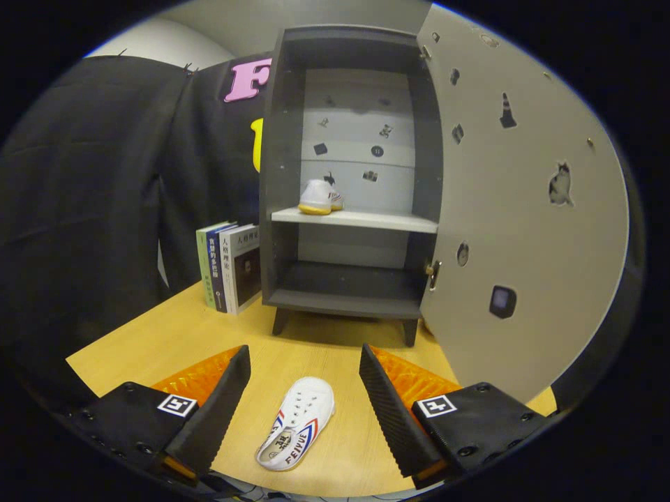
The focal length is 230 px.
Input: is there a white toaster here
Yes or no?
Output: No
Input: If I'm looking through this camera, how far away is the shoe cabinet at <347, 279>? Reply in plain English.
Output: 58.4 cm or so.
Input: Locate the mid shelf and estimate the distance from the camera (centimetres).
Output: <361, 220>, 41.6 cm
